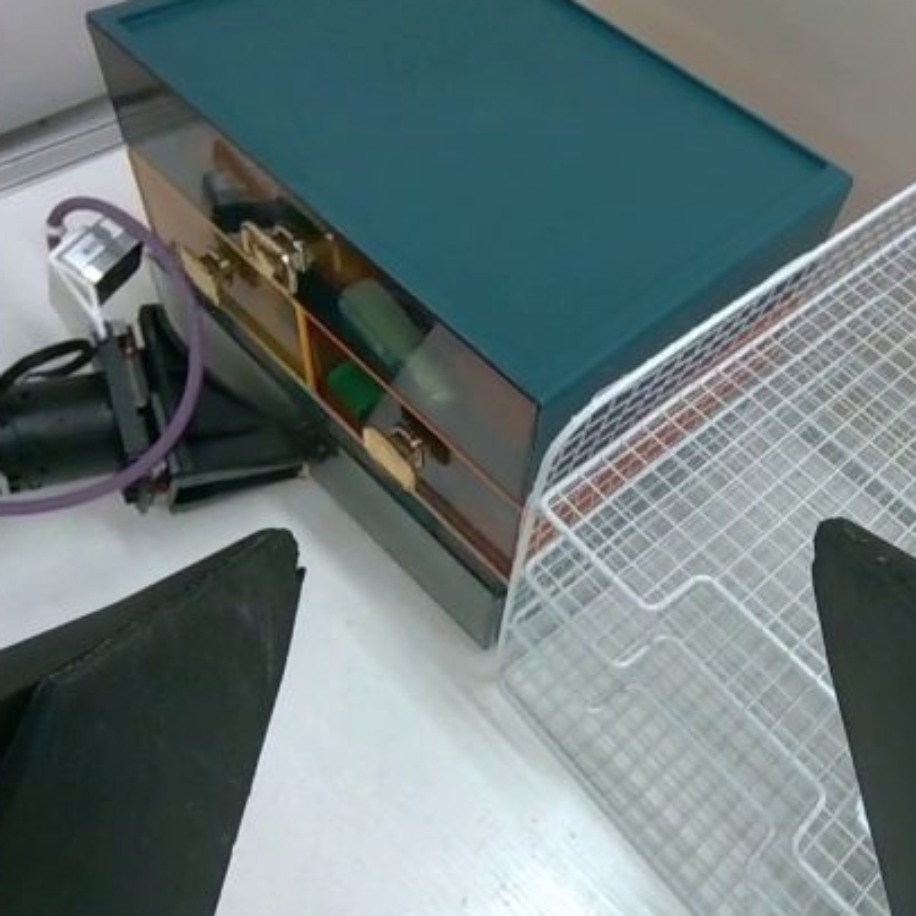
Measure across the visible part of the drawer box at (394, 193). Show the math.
Real size: about 26.7 cm
Endpoints: (256, 343), (572, 2)
Size in the image = sqrt((572 - 256)^2 + (343 - 2)^2) = 465 px
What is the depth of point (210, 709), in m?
0.114
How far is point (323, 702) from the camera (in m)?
0.488
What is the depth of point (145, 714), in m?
0.098
